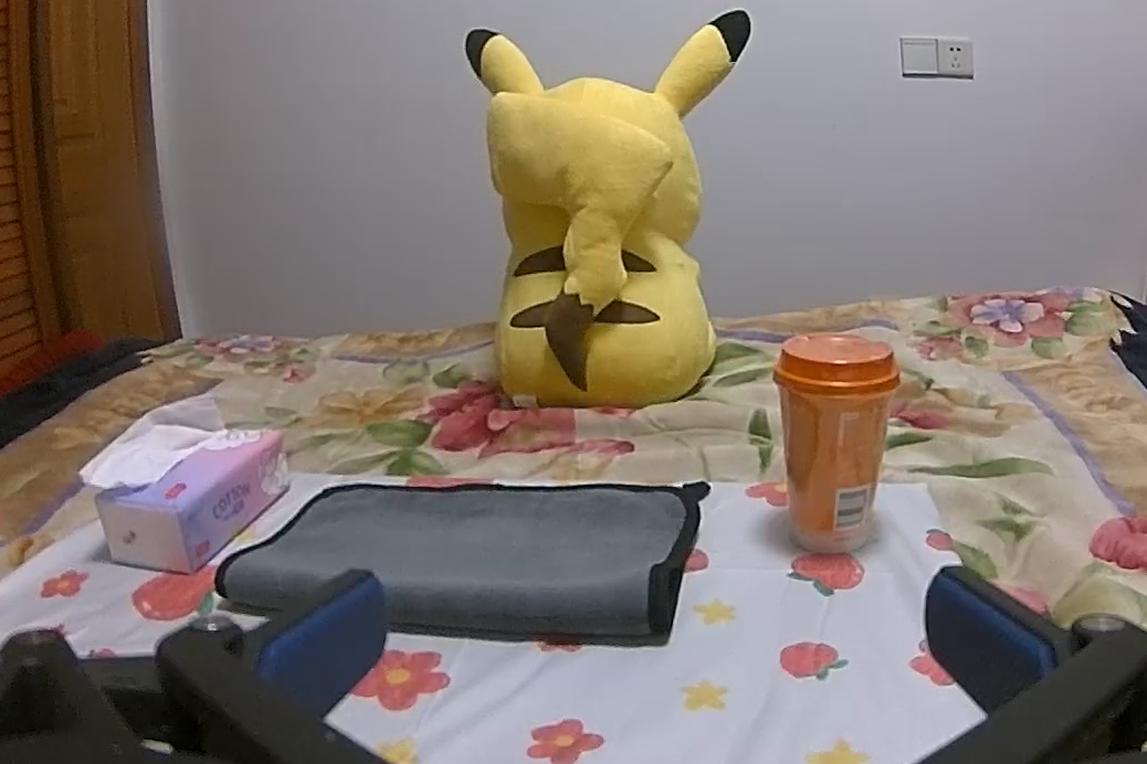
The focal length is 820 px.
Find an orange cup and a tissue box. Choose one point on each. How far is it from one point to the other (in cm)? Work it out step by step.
Orange cup: at (837, 383), depth ≈ 49.2 cm
Tissue box: at (174, 523), depth ≈ 49.9 cm
Difference in the image plane ≈ 46.2 cm
Depth difference = 49.9 - 49.2 = 0.7 cm
Distance = √(difference in the image plane² + depth difference²) = √(46.2² + 0.7²) = 46.2 cm
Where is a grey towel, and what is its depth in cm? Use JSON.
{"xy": [500, 563], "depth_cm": 50.5}
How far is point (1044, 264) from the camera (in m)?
1.801
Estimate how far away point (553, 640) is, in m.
0.451
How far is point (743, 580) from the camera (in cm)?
50.9
